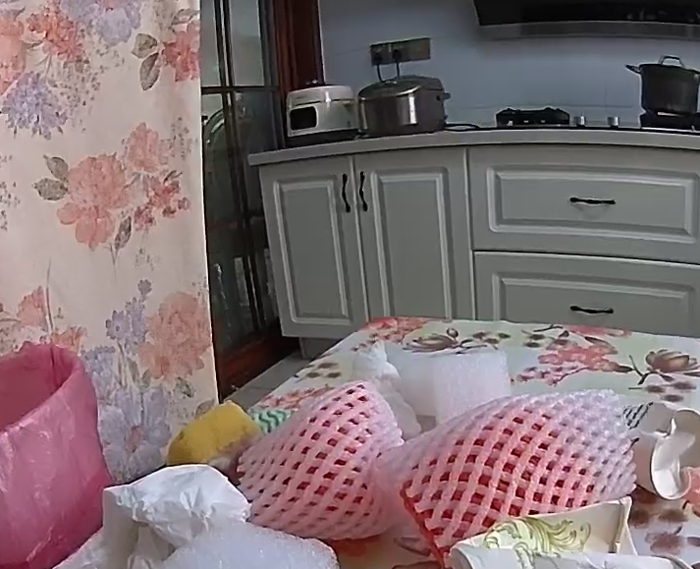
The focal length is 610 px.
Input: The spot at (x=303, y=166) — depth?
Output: 204 centimetres
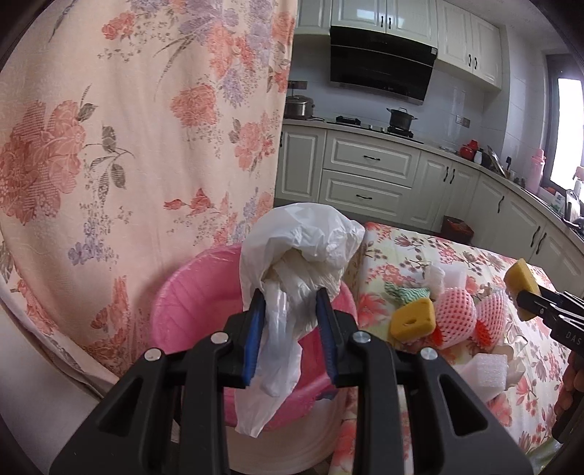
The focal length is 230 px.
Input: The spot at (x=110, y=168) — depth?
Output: 17 centimetres
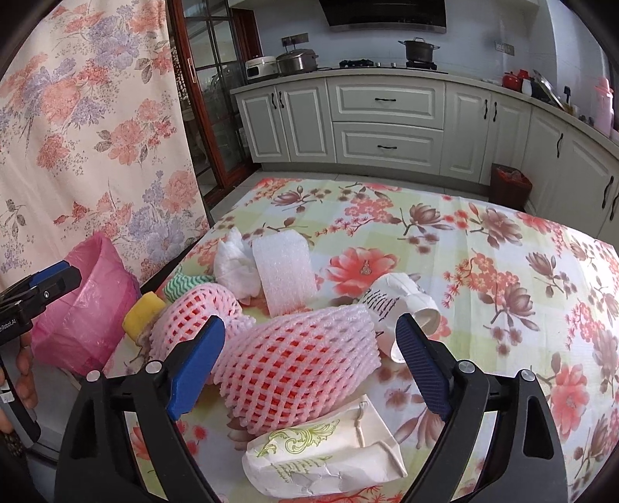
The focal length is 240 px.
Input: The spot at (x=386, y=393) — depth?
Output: 16 centimetres
